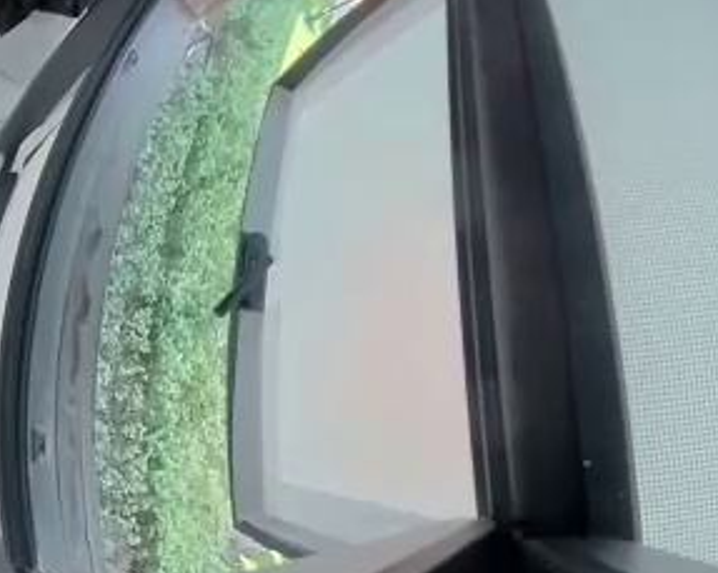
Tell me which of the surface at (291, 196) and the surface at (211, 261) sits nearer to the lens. surface at (291, 196)
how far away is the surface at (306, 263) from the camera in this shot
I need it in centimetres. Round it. 56
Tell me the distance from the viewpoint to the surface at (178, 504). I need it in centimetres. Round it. 333
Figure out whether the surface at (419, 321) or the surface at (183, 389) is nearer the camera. surface at (419, 321)
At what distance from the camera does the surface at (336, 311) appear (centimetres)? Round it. 47
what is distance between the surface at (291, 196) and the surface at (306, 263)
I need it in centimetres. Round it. 15
